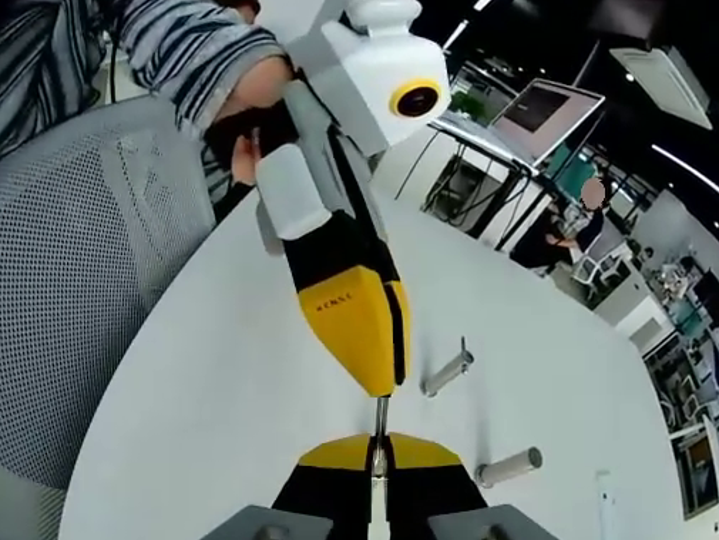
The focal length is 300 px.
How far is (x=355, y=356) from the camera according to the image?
0.341ft

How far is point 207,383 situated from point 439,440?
0.202m

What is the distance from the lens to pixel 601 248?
6.484 ft

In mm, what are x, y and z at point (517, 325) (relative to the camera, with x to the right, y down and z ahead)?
(244, 81, 414)

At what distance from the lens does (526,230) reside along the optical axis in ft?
6.450

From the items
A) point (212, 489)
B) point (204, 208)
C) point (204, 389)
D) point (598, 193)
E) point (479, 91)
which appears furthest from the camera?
point (479, 91)

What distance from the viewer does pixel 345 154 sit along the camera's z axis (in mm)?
153

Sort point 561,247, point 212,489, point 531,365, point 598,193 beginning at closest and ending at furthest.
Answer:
point 212,489
point 531,365
point 598,193
point 561,247

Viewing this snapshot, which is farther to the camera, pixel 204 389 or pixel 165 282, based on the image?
pixel 165 282

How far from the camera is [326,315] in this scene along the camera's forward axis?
0.345ft

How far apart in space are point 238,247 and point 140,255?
4.33 inches

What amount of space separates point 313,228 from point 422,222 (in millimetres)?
434

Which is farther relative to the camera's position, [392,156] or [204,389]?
[392,156]

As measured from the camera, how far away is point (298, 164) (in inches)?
3.94

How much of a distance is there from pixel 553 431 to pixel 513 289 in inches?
10.38

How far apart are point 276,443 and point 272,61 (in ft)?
0.773

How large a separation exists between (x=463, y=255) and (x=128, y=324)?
19.01 inches

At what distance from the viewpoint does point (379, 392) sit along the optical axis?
0.103 metres

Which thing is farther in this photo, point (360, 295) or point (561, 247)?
point (561, 247)

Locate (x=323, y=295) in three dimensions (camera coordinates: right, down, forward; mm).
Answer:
(-12, 9, 105)

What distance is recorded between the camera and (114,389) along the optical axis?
0.153 meters

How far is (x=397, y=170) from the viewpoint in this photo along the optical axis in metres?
2.070

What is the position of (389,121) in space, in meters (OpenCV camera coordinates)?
(0.016, -0.081, 0.150)
